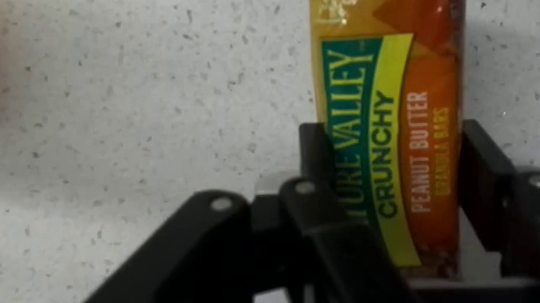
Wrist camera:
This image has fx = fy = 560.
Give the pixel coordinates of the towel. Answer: I can't see the towel here.
At which pixel can you see an orange packet, and how far away, in meters? Answer: (382, 57), 0.141 m
